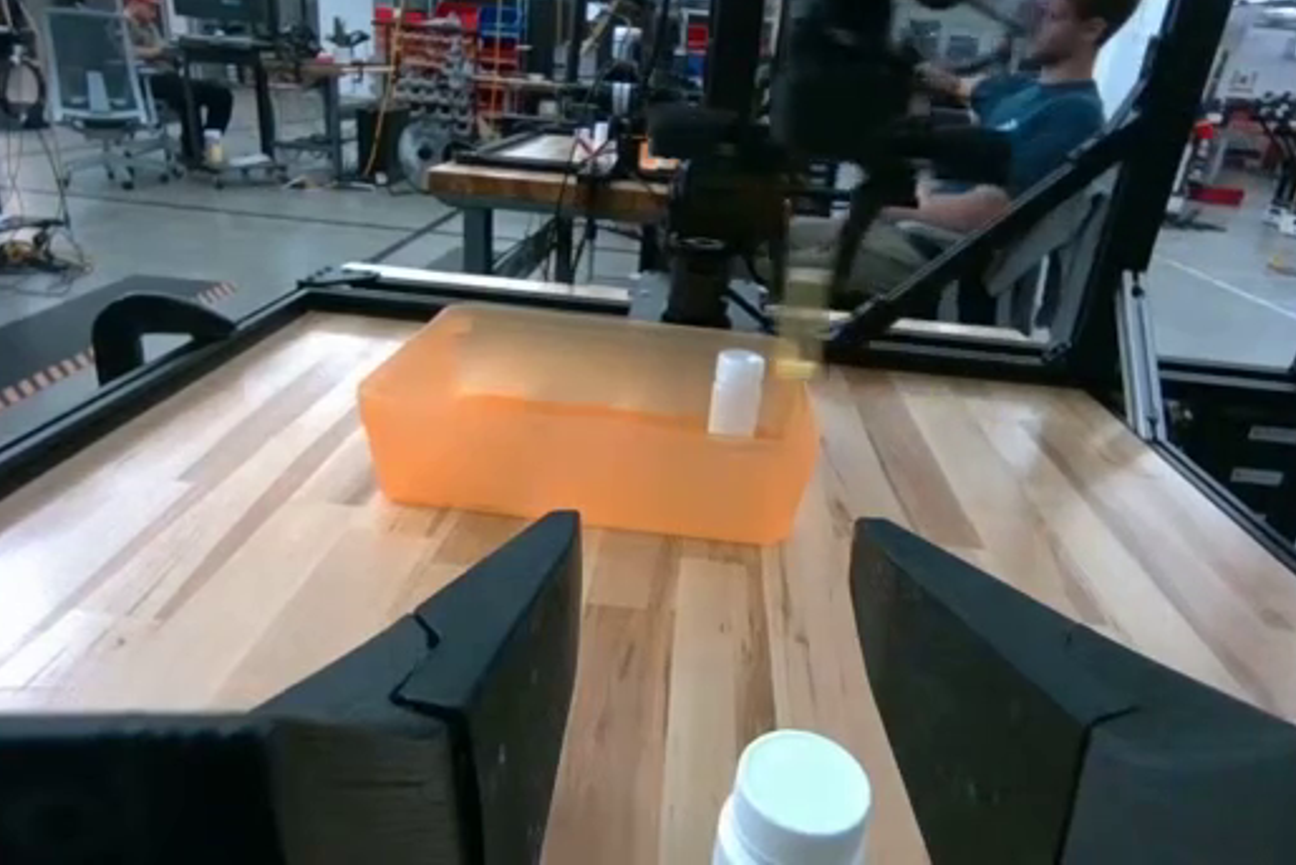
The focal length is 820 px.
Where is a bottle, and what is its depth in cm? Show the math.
Location: (795, 810)
Opposite edges: (732, 796), (868, 796)
Size in pixels = 868 - 732 = 136 px
Actual size ≈ 3.6 cm
Distance = focal length * actual size / size in pixels = 820 * 3.6 / 136 = 21.7 cm
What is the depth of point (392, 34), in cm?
428.2
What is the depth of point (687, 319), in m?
0.74
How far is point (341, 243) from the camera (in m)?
3.99
